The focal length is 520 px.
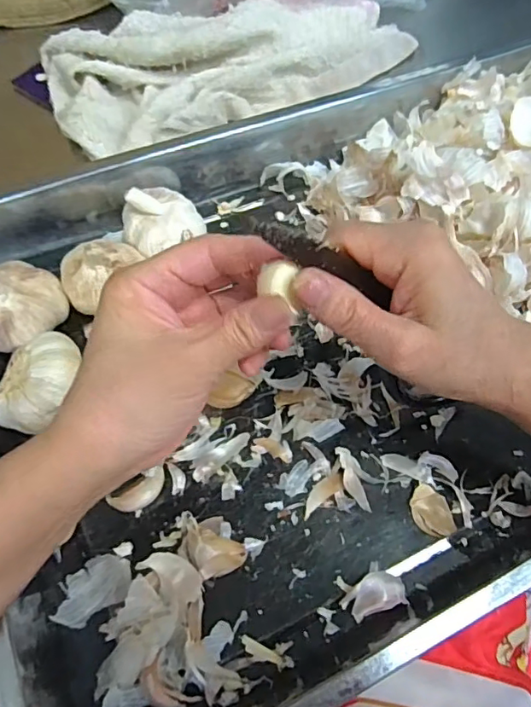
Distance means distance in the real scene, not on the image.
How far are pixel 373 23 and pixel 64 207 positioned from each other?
34.5cm

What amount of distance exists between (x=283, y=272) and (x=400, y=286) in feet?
0.169

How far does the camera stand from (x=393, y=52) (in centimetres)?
52.6

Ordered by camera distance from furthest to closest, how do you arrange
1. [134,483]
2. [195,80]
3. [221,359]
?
[195,80] > [134,483] > [221,359]

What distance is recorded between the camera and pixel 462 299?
0.219m

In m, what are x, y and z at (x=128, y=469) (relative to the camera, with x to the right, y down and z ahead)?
(-0.057, 0.052, 0.238)

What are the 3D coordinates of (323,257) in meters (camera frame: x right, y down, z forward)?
(0.028, -0.041, 0.228)

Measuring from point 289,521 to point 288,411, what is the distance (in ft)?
0.239

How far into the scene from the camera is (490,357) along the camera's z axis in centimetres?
22.0

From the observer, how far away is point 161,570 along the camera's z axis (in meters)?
0.308

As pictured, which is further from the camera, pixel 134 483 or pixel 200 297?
pixel 134 483

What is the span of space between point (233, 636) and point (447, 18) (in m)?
1.296

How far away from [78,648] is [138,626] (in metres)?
0.031

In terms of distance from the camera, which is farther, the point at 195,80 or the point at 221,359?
the point at 195,80

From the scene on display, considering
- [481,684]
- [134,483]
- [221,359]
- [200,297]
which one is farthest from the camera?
[481,684]

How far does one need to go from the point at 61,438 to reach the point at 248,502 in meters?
0.139

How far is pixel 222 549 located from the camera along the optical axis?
0.982 ft

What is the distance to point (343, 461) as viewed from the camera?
0.330 meters

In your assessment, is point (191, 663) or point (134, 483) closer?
point (191, 663)

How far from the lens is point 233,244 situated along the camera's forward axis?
237 mm

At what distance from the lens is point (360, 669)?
0.241m

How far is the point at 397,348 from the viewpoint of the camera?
219 millimetres

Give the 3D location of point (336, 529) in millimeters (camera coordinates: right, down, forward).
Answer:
(48, 111, 318)
